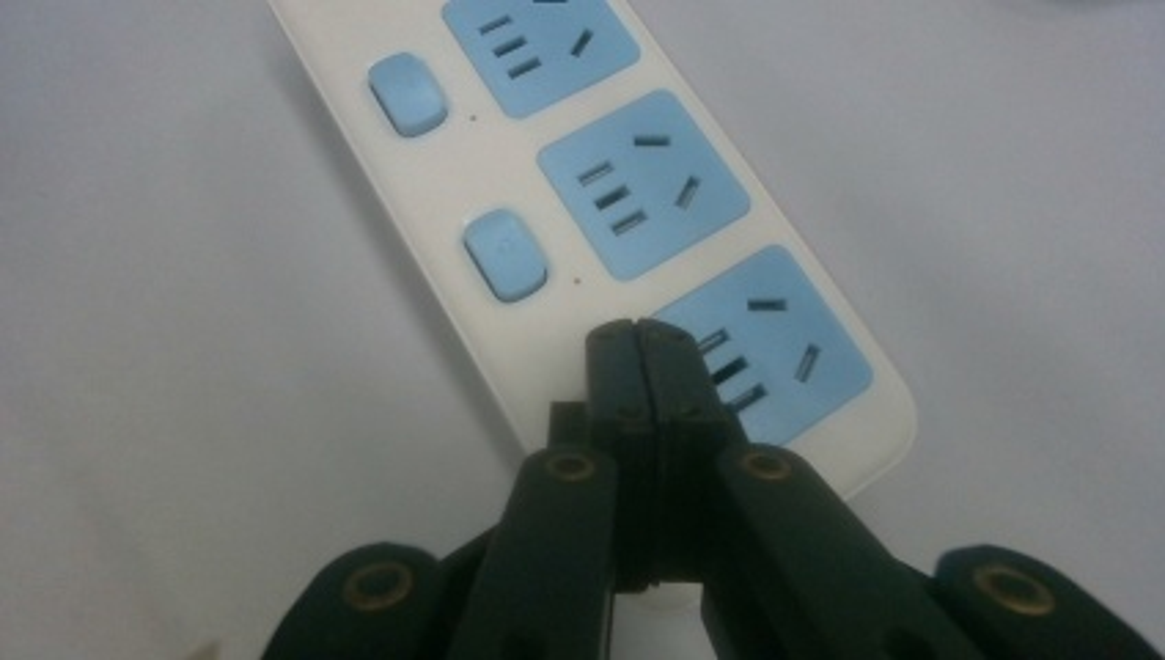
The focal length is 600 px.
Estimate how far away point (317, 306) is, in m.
0.14
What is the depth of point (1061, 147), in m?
0.17
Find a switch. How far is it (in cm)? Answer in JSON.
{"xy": [506, 254], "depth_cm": 11.8}
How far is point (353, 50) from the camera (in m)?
0.13
